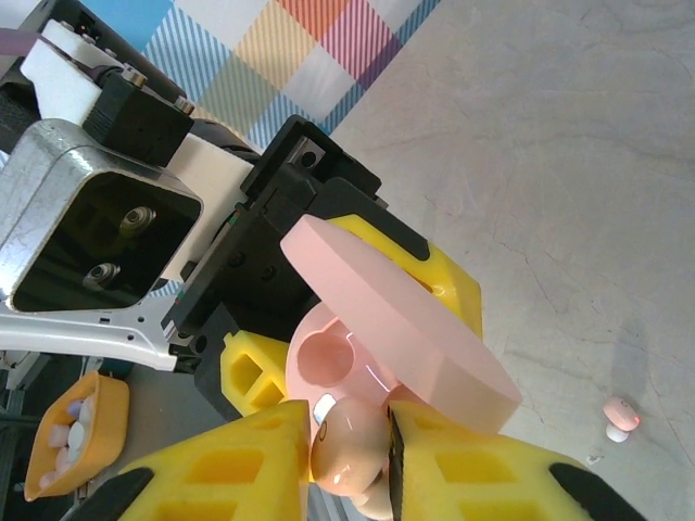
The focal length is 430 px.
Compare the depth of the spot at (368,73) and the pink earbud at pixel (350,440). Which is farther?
The spot at (368,73).
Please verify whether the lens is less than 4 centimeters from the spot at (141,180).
No.
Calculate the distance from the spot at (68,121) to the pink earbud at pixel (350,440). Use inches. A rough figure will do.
4 inches.
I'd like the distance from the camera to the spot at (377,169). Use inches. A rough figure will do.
21 inches.
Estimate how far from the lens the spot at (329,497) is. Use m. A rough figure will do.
0.41 meters.
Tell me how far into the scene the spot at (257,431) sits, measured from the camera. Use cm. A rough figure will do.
8 centimeters.
